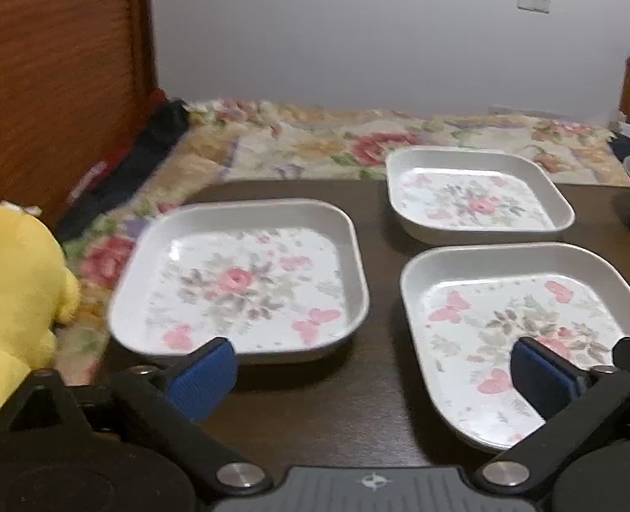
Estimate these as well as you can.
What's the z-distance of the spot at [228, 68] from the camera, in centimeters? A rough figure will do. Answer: 203 cm
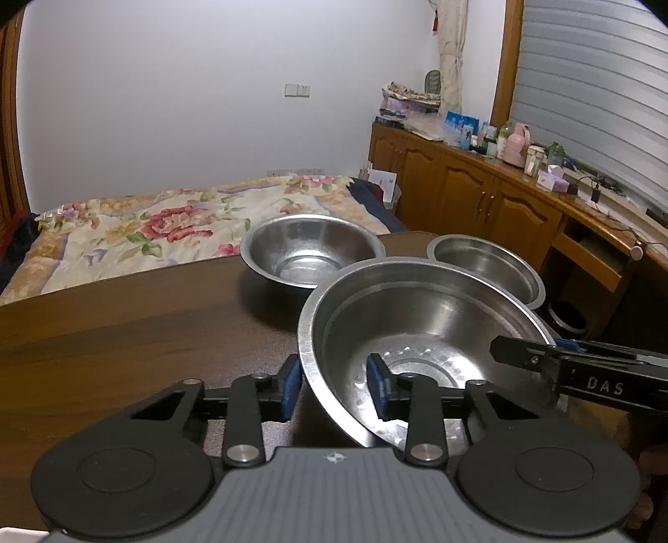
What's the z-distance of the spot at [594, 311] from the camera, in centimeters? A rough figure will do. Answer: 113 cm
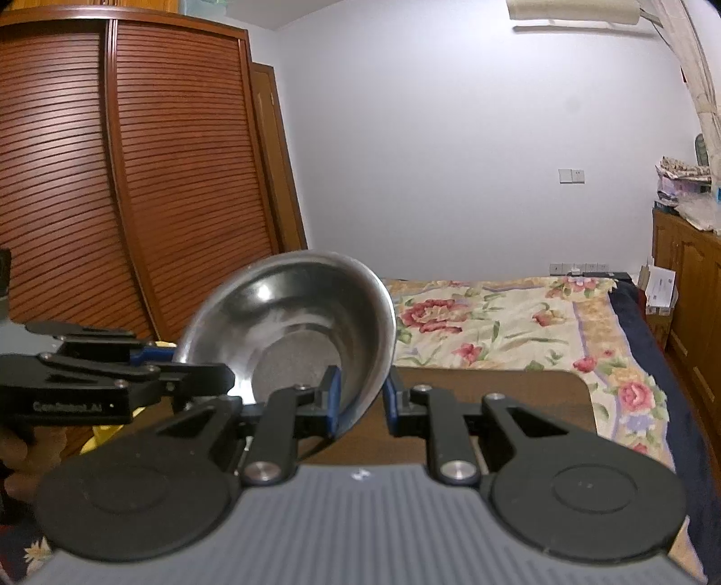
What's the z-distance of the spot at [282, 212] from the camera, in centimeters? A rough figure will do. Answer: 229 cm
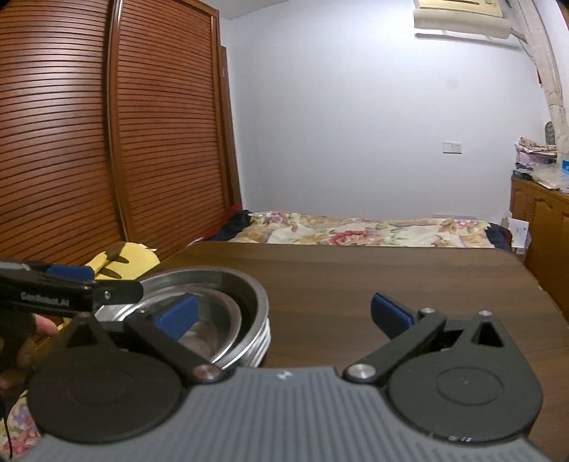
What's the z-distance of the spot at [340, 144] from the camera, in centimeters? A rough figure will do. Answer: 208 cm
